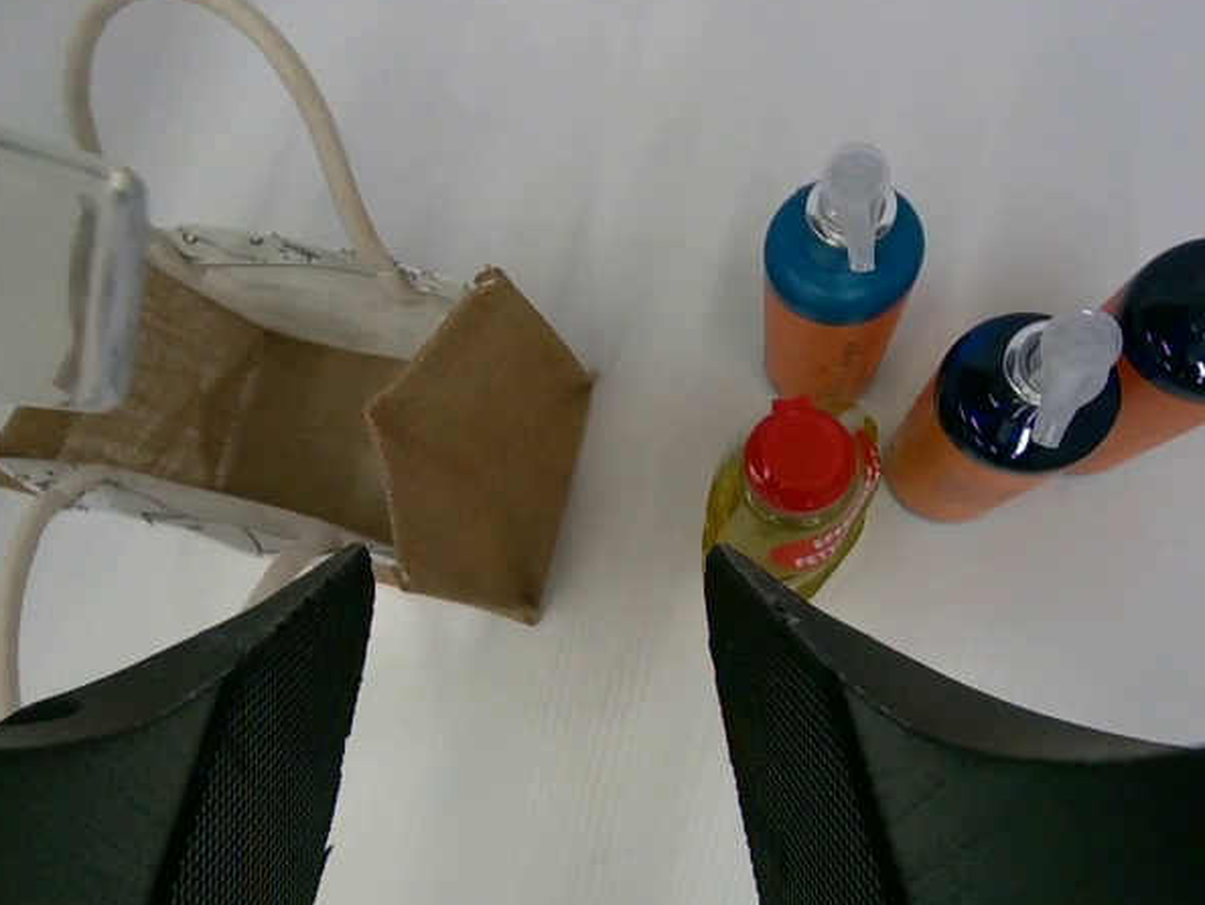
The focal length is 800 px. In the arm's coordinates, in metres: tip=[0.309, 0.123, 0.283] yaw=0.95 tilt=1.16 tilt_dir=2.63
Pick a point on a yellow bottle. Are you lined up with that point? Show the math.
Yellow bottle: pixel (792, 492)
Spot straight below the gripper: (670, 629)
Gap right in the picture ≈ 0.051 m
Gap up in the picture ≈ 0.024 m
Picture right, in the arm's axes = (cos(yaw), sin(yaw)) = (cos(0.95), sin(0.95)) = (0.582, 0.813)
Picture up, in the arm's axes = (-sin(yaw), cos(yaw)) = (-0.813, 0.582)
Move = gap right · picture right + gap up · picture up = 0.051 · (0.582, 0.813) + 0.024 · (-0.813, 0.582) = (0.010, 0.055) m
New position = tip + move = (0.309, 0.123) + (0.010, 0.055) = (0.319, 0.178) m
Length of the move = √(0.010² + 0.055²) = 0.056 m
Lined up (within 0.02 m)? 0.056 ≥ 0.02, so no
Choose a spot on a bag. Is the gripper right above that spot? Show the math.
Bag: pixel (390, 443)
Spot straight below the gripper: (670, 629)
Gap right in the picture ≈ -0.087 m
Gap up in the picture ≈ 0.060 m
Picture right, in the arm's axes = (cos(yaw), sin(yaw)) = (cos(0.95), sin(0.95)) = (0.582, 0.813)
Picture up, in the arm's axes = (-sin(yaw), cos(yaw)) = (-0.813, 0.582)
Move = gap right · picture right + gap up · picture up = -0.087 · (0.582, 0.813) + 0.060 · (-0.813, 0.582) = (-0.099, -0.036) m
New position = tip + move = (0.309, 0.123) + (-0.099, -0.036) = (0.210, 0.087) m
Length of the move = √((-0.099)² + (-0.036)²) = 0.105 m
Lined up (within 0.02 m)? 0.105 ≥ 0.02, so no
